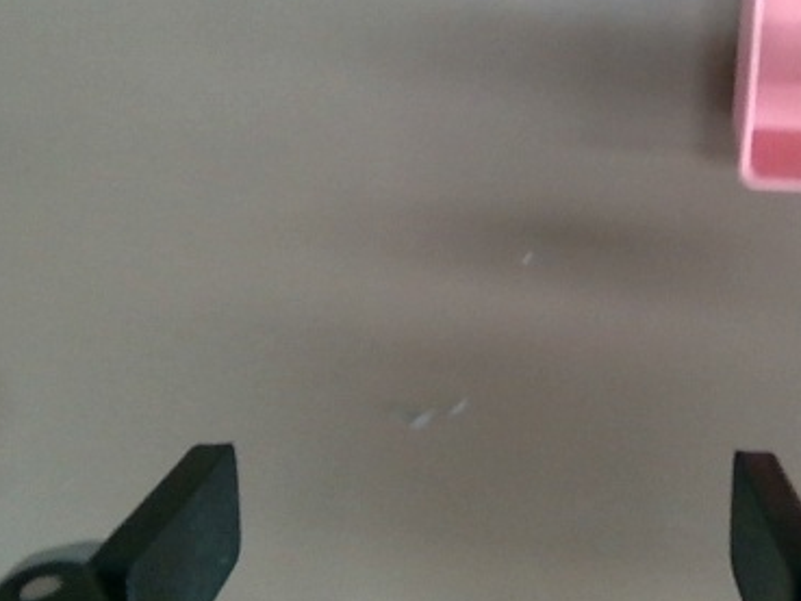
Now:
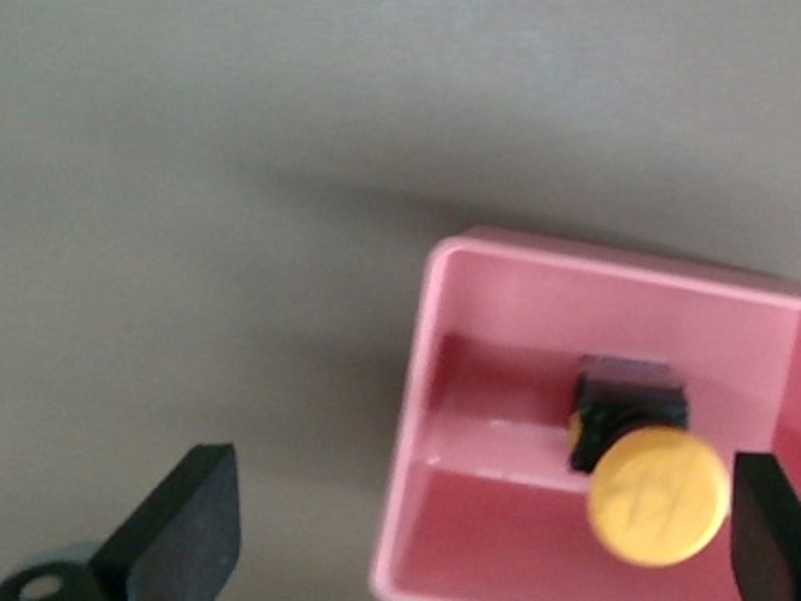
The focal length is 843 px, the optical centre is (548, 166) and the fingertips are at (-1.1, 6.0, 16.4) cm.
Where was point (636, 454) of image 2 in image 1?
out of view
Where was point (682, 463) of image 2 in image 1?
out of view
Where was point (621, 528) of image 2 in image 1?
out of view
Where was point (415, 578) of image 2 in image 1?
[770, 172]
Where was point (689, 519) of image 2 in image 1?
out of view
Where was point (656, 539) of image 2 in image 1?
out of view
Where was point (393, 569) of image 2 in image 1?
[757, 164]
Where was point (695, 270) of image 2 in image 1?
out of view
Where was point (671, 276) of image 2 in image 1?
out of view
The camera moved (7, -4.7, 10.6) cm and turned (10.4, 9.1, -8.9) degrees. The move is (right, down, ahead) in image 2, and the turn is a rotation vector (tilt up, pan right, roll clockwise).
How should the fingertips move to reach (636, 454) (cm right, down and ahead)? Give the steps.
In image 1: out of view, so can't triangulate
Estimated depth ≈ 23.3 cm
Right of the camera = (x - centre x) * depth / focal length = (636 - 548) * 23.3 / 843 = 2.4 cm
Down from the camera = (y - centre y) * depth / focal length = (454 - 166) * 23.3 / 843 = 8.0 cm
From the fingertips = (right, down, depth) - fingertips = (2.4, 8.0, 23.3) - (-1.1, 6.0, 16.4) = (3.5, 2.0, 6.9) cm
Would the fingertips close on that exact spot? no
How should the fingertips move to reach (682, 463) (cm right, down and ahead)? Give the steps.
In image 1: out of view, so can't triangulate
Estimated depth ≈ 23.3 cm
Right of the camera = (x - centre x) * depth / focal length = (682 - 548) * 23.3 / 843 = 3.7 cm
Down from the camera = (y - centre y) * depth / focal length = (463 - 166) * 23.3 / 843 = 8.2 cm
From the fingertips = (right, down, depth) - fingertips = (3.7, 8.2, 23.3) - (-1.1, 6.0, 16.4) = (4.8, 2.2, 6.9) cm
Would the fingertips close on that exact spot? no
